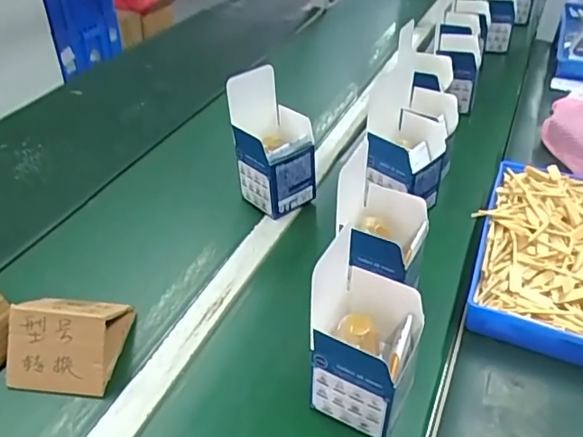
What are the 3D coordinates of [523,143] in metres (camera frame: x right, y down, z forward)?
(0.489, -0.159, 1.141)

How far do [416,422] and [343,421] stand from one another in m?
0.071

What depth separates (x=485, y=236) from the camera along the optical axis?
27.26 inches

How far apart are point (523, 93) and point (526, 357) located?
2.462 ft

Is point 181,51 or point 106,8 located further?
point 106,8

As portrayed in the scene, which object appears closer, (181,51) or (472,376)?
(472,376)

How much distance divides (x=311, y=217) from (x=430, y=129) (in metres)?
0.218

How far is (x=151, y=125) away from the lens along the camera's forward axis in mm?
1006

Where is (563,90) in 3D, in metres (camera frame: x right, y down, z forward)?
(0.557, -0.261, 1.109)

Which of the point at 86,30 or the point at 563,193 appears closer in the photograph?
the point at 563,193

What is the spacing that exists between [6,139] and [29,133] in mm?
37

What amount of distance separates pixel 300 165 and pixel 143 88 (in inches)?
18.96

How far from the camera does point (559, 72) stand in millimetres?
1149

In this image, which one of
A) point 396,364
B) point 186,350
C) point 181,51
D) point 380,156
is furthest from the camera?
point 181,51

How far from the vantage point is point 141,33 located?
2.725 metres

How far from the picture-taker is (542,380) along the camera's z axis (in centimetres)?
56.7

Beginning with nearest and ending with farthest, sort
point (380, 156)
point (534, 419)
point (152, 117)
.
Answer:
1. point (534, 419)
2. point (380, 156)
3. point (152, 117)

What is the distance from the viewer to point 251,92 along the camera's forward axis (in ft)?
2.373

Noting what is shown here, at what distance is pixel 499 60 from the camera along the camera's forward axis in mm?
1266

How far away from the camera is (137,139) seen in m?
1.003

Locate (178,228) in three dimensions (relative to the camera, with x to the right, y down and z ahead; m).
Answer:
(-0.211, 0.019, 1.010)

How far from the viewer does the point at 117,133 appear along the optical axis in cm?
100.9

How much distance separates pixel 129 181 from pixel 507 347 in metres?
0.697
